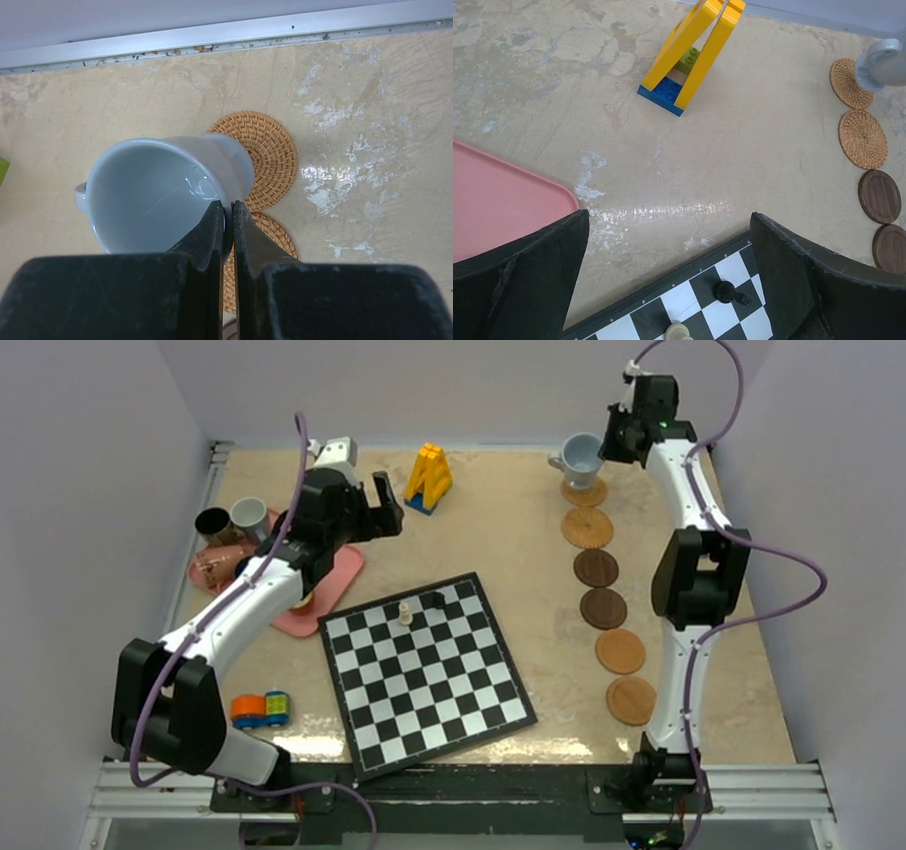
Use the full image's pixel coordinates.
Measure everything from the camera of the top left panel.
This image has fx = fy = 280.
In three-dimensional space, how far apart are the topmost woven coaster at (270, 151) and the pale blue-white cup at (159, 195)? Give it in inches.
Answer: 5
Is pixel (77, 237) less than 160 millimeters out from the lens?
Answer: no
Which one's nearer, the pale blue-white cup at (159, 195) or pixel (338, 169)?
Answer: pale blue-white cup at (159, 195)
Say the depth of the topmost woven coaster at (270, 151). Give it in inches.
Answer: 11
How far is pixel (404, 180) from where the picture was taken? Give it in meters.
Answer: 0.26
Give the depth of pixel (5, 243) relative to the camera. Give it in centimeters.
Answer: 34
